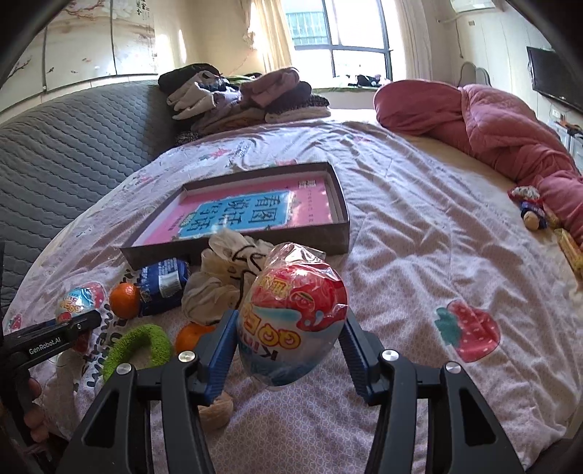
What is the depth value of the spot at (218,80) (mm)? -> 1142 mm
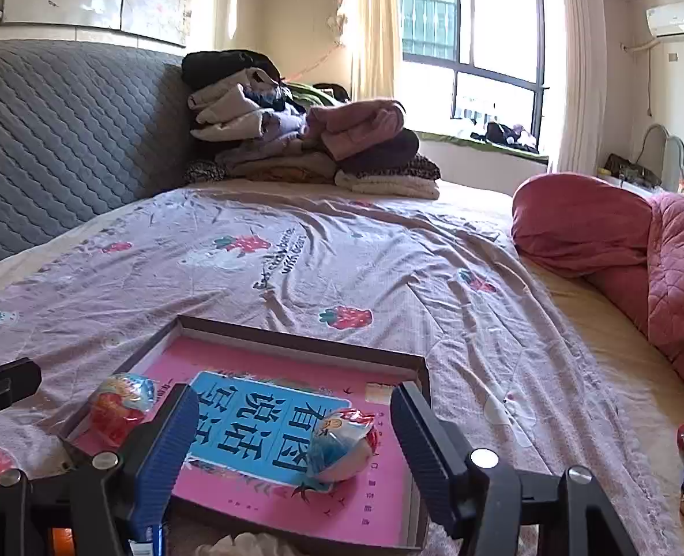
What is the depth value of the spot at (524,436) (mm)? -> 304 mm
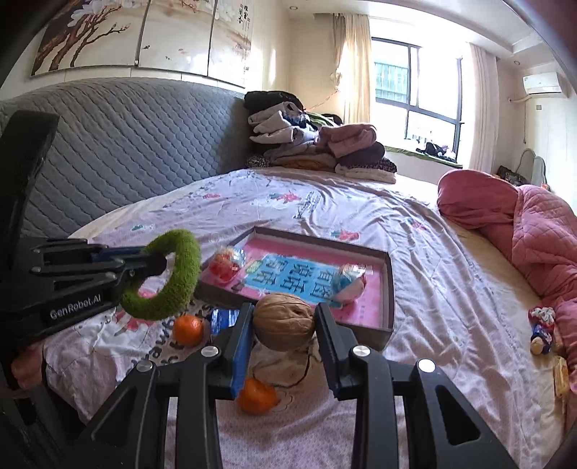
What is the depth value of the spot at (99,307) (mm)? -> 85 mm
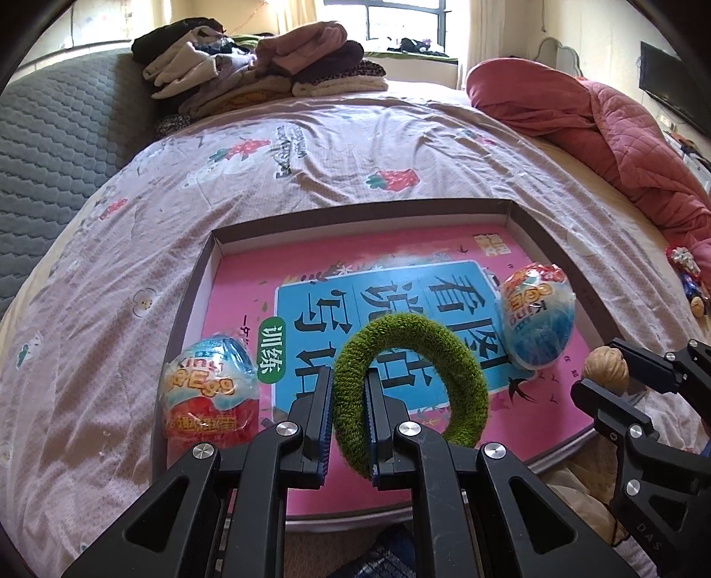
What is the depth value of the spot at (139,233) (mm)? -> 276 mm
